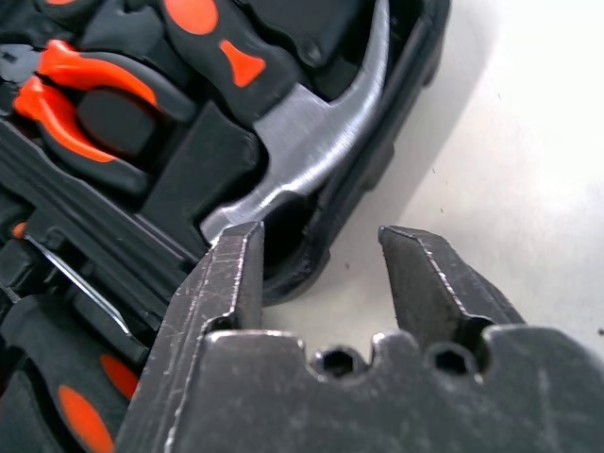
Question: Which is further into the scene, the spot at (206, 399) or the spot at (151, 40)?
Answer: The more distant is the spot at (151, 40).

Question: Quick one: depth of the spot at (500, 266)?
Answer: Estimated at 12 centimetres.

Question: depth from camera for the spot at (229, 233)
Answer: Looks like 10 centimetres.

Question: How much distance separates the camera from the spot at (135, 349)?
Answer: Roughly 13 centimetres.

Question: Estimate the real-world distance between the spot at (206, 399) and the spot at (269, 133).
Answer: Around 9 centimetres, point to point.

